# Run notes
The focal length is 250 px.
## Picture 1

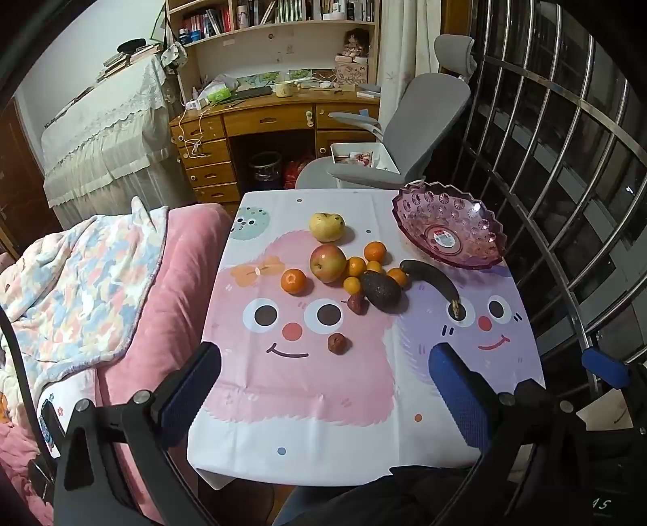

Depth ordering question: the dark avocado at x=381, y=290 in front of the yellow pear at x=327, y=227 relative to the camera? Yes.
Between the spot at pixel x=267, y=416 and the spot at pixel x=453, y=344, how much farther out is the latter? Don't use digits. Six centimetres.
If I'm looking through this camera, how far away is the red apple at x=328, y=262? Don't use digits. Forty-four centimetres.
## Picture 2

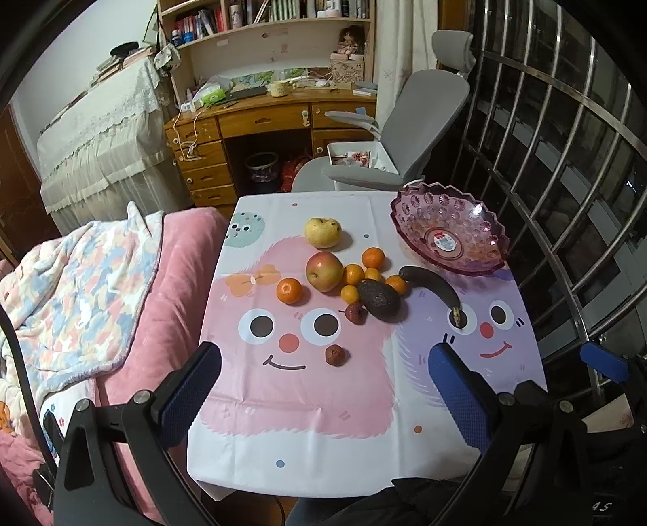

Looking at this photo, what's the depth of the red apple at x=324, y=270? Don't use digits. Forty-two centimetres.
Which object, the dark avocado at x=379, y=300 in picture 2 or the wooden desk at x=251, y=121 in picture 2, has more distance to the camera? The wooden desk.
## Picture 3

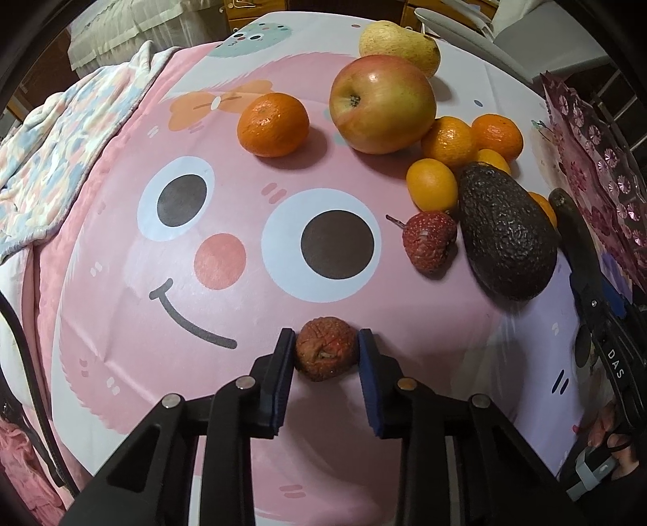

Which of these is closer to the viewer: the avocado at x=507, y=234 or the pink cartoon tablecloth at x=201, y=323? The avocado.
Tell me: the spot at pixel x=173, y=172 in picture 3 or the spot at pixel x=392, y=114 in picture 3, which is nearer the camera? The spot at pixel x=392, y=114 in picture 3.
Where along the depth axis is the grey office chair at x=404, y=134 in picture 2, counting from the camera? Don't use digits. Seventy-eight centimetres.
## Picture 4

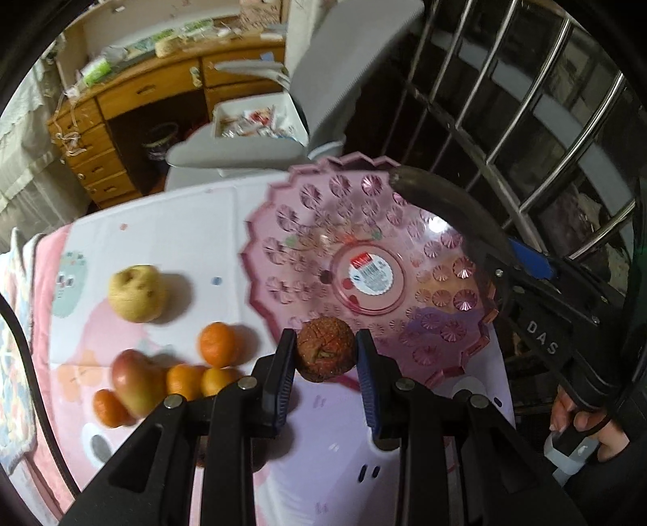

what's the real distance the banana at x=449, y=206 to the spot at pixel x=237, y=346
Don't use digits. Twenty-two centimetres.
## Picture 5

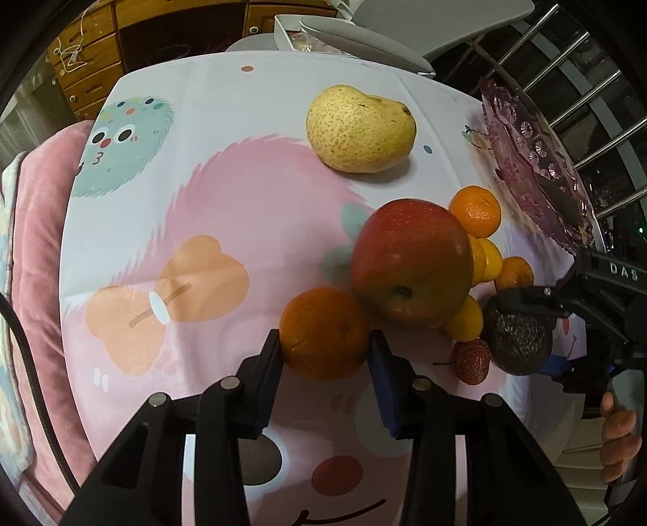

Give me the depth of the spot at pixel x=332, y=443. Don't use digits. Thirteen centimetres.
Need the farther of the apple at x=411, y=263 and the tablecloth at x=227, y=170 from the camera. The tablecloth.
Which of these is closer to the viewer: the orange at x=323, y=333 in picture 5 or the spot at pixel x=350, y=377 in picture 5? The orange at x=323, y=333 in picture 5.
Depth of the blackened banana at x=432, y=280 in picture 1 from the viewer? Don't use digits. Forty-six centimetres.
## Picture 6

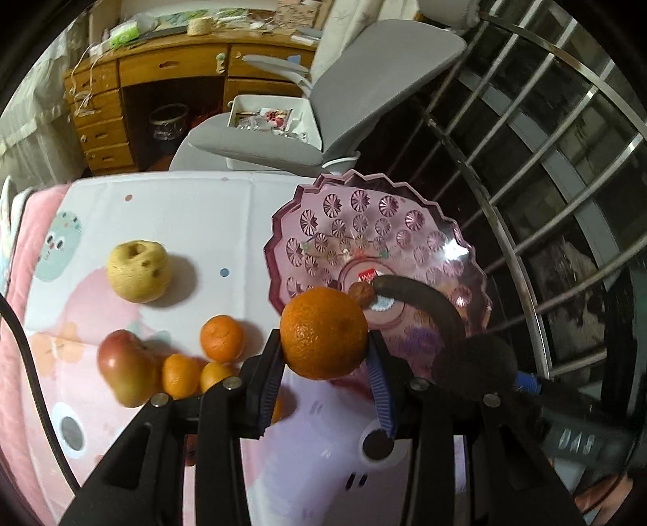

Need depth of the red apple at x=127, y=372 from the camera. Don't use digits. Fourteen centimetres.
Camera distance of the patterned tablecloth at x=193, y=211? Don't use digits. Twenty-nine centimetres.
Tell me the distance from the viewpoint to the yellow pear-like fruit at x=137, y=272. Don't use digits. Eighteen centimetres.
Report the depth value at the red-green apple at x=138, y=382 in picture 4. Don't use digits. Sixteen centimetres.
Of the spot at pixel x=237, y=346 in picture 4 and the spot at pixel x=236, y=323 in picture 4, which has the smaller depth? The spot at pixel x=237, y=346 in picture 4.
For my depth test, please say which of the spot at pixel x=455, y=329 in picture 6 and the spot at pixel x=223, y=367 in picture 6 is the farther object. The spot at pixel x=455, y=329 in picture 6.
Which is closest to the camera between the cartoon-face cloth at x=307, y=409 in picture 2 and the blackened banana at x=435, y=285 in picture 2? The cartoon-face cloth.
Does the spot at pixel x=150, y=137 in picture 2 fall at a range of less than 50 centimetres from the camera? No.
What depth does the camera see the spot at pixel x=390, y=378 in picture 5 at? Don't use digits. Eight centimetres.
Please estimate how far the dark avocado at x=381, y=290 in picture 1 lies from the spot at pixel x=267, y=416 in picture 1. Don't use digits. Twenty-eight centimetres.
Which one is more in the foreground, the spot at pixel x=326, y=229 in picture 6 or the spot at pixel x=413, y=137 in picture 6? The spot at pixel x=326, y=229 in picture 6.
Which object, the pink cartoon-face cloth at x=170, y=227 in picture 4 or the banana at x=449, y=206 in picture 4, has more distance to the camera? The pink cartoon-face cloth.
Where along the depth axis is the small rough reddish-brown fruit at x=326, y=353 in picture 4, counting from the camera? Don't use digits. Ten centimetres.
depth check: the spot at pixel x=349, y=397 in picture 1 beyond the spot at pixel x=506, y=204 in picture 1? No.
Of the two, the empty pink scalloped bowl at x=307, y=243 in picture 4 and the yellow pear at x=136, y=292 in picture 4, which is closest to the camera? The yellow pear.
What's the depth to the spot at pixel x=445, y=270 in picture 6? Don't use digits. Thirty-two centimetres.
